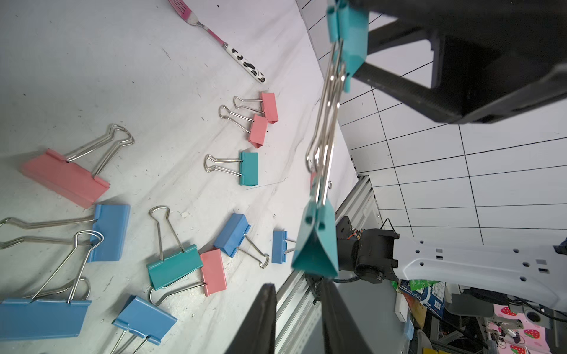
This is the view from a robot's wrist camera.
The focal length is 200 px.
Can you tell how far the cow-pattern handle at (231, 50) is from the camera?
=> 31.9 cm
The teal binder clip at (166, 270): nearer than 9.1 cm to the end effector's fingertips?
=> nope
Estimate the camera's range to the blue clip at (111, 215).
=> 18.9 cm
Is the blue clip at (111, 215) rightward of where the gripper currently is?
=> nope
In the wrist cam view, is the cow-pattern handle up or down from where the gripper points, and by how much?
=> up 11.5 cm
